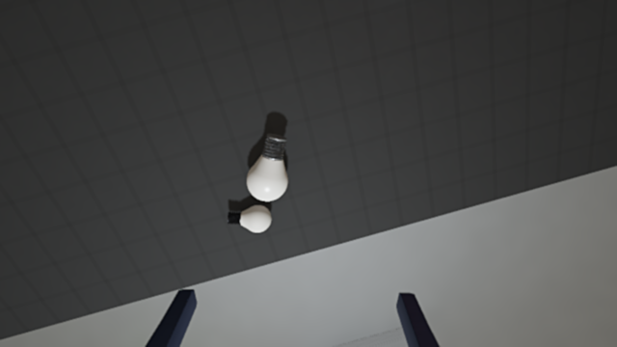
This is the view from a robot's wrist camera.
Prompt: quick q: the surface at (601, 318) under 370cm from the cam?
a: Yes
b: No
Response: a

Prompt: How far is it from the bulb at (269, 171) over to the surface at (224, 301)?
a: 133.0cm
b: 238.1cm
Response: a

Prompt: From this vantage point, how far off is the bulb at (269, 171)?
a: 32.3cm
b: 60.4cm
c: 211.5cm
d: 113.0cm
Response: a

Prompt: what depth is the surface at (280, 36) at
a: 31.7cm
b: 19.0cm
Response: a

